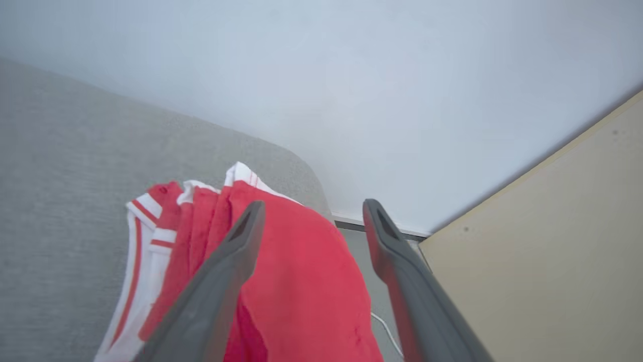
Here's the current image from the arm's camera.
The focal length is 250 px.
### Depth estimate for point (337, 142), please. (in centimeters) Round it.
~56 centimeters

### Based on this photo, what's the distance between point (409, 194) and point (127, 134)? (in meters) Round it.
~0.69 meters

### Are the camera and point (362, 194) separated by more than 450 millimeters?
yes

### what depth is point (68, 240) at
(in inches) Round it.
~6 inches

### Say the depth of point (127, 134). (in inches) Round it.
~10 inches

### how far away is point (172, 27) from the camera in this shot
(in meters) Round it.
~0.34 meters

